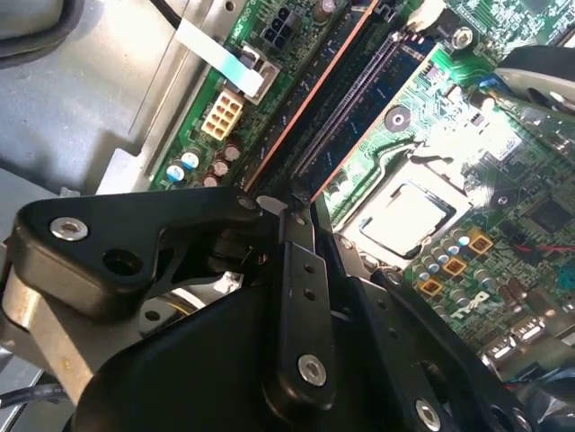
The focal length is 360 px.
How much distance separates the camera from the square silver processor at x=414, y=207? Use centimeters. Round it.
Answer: 18 centimeters
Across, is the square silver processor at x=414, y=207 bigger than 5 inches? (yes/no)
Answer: no
